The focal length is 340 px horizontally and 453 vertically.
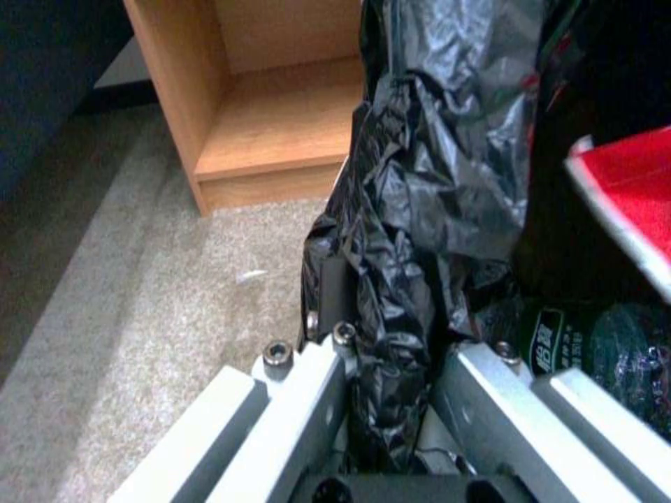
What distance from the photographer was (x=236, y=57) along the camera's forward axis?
0.794 m

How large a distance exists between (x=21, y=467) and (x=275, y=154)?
0.471 meters

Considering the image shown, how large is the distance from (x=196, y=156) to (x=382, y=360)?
59.6 cm

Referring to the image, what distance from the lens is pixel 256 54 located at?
0.793 m

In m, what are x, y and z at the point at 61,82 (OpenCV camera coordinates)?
(-0.374, -0.174, 0.463)

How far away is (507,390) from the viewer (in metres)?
0.077

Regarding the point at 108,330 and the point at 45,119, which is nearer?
the point at 45,119

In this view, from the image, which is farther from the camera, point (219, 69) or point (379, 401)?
point (219, 69)

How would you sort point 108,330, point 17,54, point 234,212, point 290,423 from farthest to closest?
1. point 234,212
2. point 108,330
3. point 17,54
4. point 290,423

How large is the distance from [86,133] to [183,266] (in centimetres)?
55.4

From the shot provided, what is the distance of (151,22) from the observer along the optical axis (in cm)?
47.7

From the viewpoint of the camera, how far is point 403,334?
88 mm

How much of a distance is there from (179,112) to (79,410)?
0.353 m

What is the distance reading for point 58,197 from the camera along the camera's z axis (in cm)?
73.0

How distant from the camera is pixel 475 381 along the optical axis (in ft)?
0.266

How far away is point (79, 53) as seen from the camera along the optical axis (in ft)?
1.630

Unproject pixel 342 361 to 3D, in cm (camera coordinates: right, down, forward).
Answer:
(0.2, 2.2, 9.2)
